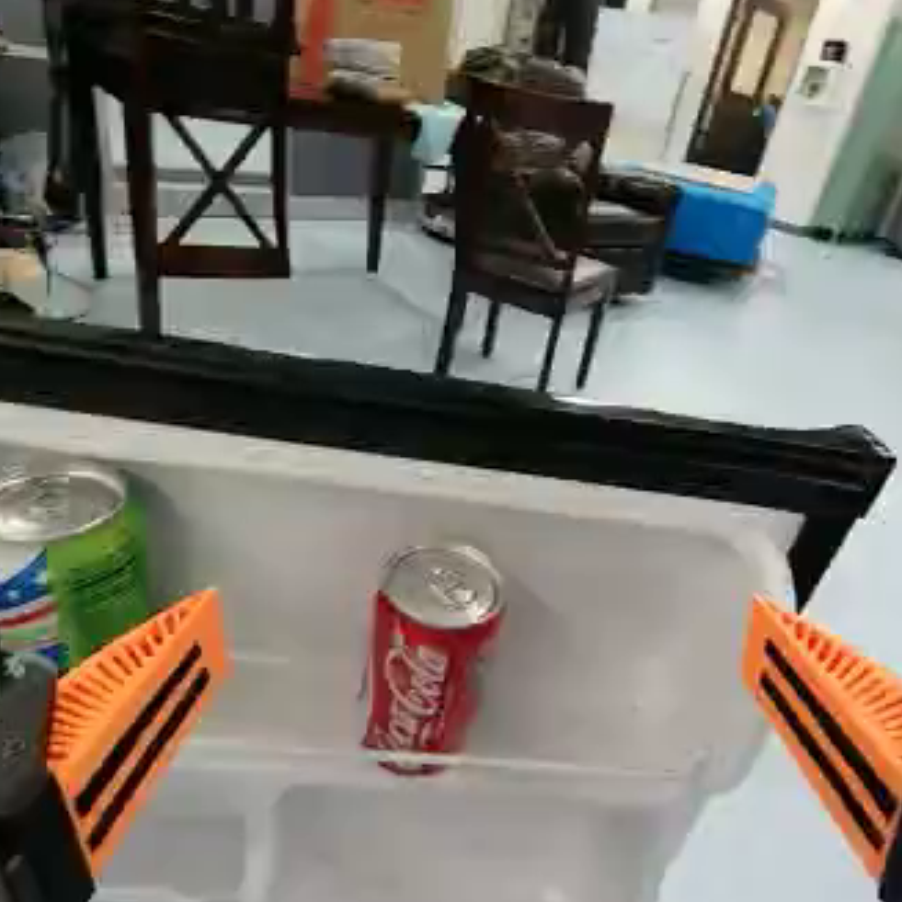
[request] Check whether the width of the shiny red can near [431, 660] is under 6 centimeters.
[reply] Yes.
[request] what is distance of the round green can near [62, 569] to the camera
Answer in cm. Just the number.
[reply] 24.2
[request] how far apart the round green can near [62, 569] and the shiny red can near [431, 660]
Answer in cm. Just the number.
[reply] 14.3
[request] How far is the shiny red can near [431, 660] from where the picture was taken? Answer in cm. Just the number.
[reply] 27.0
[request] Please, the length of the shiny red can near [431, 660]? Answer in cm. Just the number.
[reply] 9.3
